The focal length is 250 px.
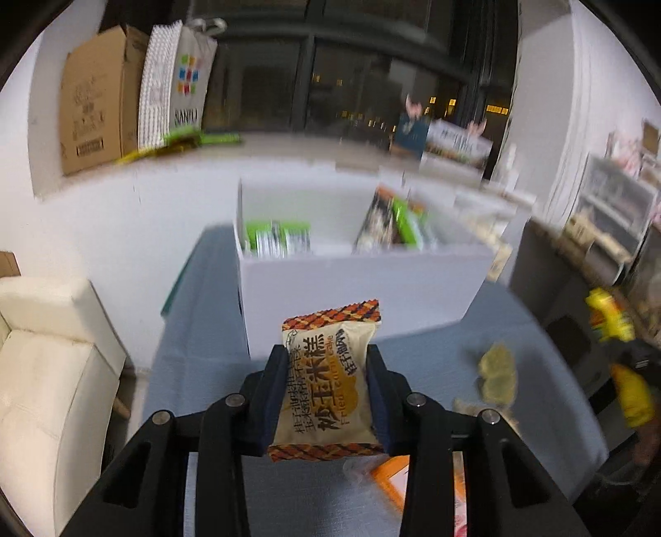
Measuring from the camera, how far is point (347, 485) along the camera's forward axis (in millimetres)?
152

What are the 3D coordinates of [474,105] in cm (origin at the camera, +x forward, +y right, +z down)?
(75.9, 65.4, -79.4)

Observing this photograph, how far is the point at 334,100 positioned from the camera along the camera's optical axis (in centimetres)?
77.4

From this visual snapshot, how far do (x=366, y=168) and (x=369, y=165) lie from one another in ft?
0.131

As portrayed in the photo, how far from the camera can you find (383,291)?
0.747ft

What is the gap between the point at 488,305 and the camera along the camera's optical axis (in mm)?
364

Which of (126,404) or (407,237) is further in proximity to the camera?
(126,404)

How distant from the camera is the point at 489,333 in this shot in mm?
310

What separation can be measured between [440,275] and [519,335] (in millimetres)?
223

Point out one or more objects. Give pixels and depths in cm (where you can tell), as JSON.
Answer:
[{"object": "cake", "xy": [329, 380], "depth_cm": 10.8}, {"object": "box", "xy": [364, 293]}]

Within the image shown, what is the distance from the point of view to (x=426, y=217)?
14.38 inches

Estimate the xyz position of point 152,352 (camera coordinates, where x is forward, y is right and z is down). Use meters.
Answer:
(0.650, -0.551, 0.209)

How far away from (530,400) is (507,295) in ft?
0.796

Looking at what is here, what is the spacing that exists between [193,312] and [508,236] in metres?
0.783

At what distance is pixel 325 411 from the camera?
3.88 inches

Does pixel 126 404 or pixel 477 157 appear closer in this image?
pixel 126 404

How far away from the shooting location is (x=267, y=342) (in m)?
0.229
